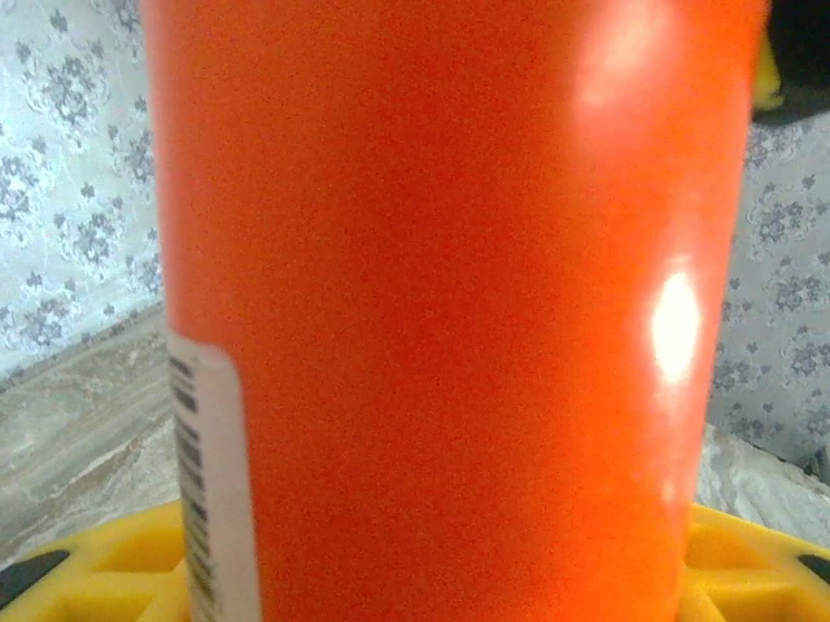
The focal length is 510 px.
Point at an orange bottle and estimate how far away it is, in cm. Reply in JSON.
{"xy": [448, 217], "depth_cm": 4.2}
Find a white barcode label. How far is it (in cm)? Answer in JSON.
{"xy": [212, 439], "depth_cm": 4.9}
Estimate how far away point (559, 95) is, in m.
0.040
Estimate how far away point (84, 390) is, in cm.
44.4
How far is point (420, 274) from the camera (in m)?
0.043
